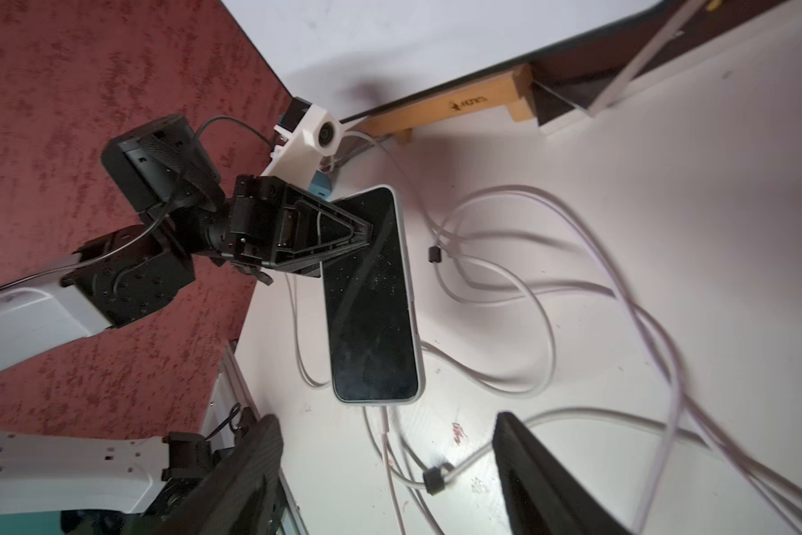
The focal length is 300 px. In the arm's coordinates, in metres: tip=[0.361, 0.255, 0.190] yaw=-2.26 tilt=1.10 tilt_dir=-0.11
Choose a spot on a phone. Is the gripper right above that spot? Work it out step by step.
Phone: pixel (370, 297)
Where the gripper would land: (575, 411)
Gap right in the picture ≈ -0.091 m
Gap up in the picture ≈ 0.071 m
Picture right, in the arm's axes = (cos(yaw), sin(yaw)) = (cos(-2.26), sin(-2.26)) = (-0.636, -0.772)
Picture up, in the arm's axes = (-sin(yaw), cos(yaw)) = (0.772, -0.636)
Move = gap right · picture right + gap up · picture up = -0.091 · (-0.636, -0.772) + 0.071 · (0.772, -0.636) = (0.113, 0.025) m
Goal = tip + move = (0.361, 0.255) + (0.113, 0.025) = (0.474, 0.280) m
Length of the move = √(0.113² + 0.025²) = 0.116 m
Lined up (within 0.02 m)? 0.116 ≥ 0.02, so no
